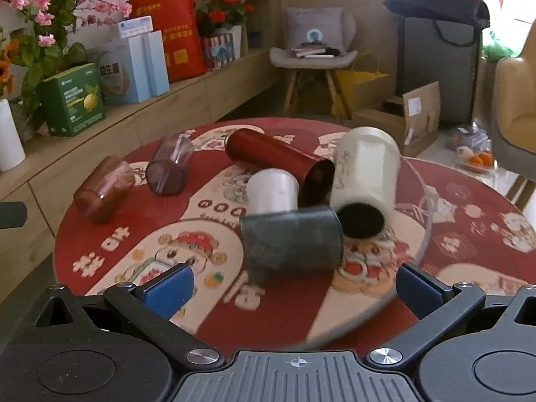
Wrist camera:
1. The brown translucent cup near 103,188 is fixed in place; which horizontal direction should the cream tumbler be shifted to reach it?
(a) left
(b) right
a
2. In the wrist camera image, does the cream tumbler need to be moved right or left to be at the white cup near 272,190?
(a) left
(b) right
a
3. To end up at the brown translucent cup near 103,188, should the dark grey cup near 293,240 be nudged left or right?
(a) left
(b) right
a
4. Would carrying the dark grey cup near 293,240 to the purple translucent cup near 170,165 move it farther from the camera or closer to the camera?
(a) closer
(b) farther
b
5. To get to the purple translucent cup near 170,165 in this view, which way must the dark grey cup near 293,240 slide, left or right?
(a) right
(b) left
b
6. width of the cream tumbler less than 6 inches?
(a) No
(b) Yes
b
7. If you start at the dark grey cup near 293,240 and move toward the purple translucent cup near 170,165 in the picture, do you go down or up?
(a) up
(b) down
a
